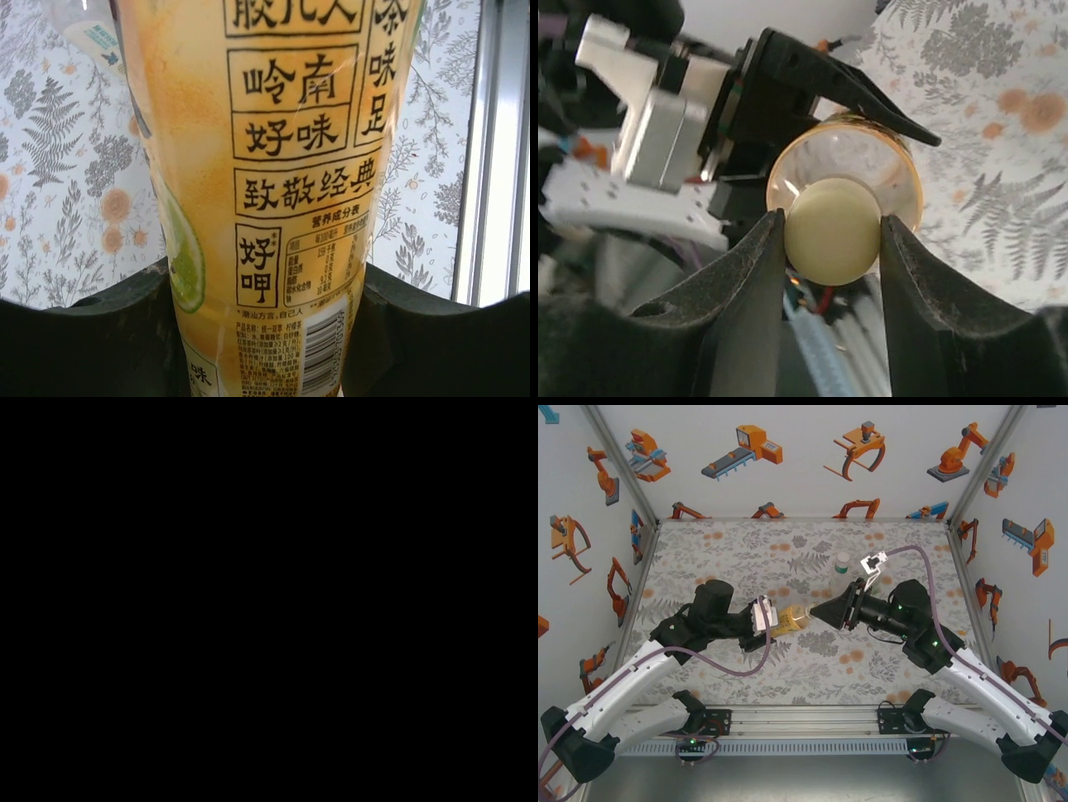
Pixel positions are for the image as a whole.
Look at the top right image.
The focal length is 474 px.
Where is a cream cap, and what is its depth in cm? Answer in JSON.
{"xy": [828, 236], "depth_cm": 14.5}
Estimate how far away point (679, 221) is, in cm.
50.0
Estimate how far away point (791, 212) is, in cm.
14.6
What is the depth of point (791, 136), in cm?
28.5
